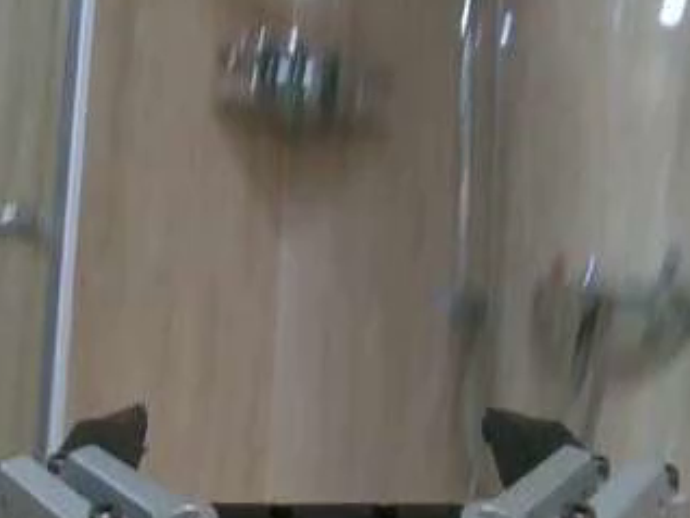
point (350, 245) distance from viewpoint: 1.232 m.
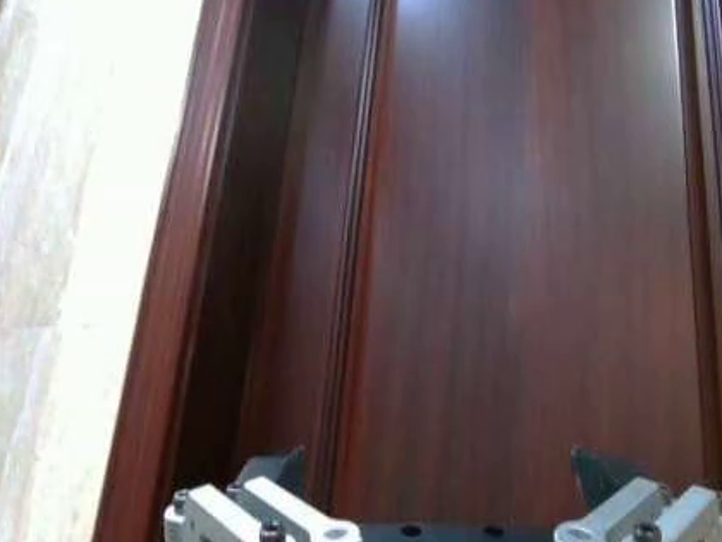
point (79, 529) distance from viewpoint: 0.638 m.
